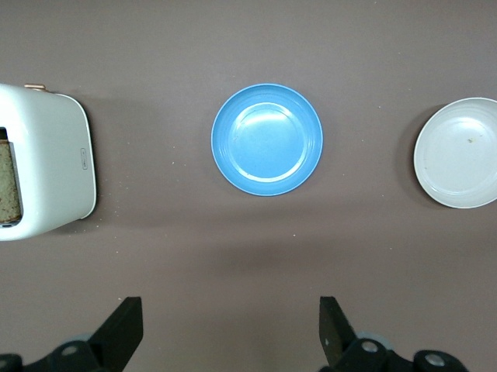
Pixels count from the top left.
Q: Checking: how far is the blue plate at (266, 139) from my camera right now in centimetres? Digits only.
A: 55.1
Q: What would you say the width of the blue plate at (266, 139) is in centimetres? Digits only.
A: 19.8
